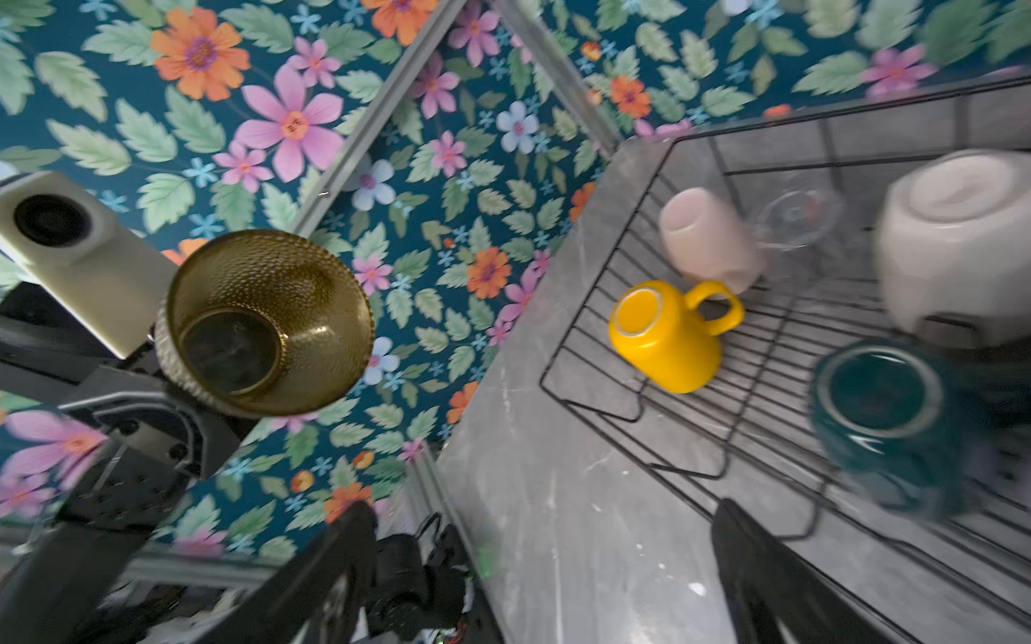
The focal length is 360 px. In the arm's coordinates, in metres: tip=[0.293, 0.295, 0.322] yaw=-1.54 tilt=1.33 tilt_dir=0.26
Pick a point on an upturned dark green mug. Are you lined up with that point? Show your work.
Upturned dark green mug: at (888, 423)
Spot straight below the gripper: (827, 630)
Error right in the picture ≈ 0.089 m
Error up in the picture ≈ 0.062 m
Picture right, in the arm's axes = (cos(yaw), sin(yaw)) = (cos(-1.54), sin(-1.54)) = (0.031, -1.000)
Picture up, in the arm's axes = (-sin(yaw), cos(yaw)) = (1.000, 0.031)
Move = error right × picture right + error up × picture up = 0.089 × (0.031, -1.000) + 0.062 × (1.000, 0.031) = (0.065, -0.087) m
Goal = tip + move = (0.293, 0.295) + (0.065, -0.087) = (0.358, 0.208) m
Length of the move = √(0.065² + (-0.087)²) = 0.109 m
Lined up (within 0.02 m)? 0.109 ≥ 0.02, so no
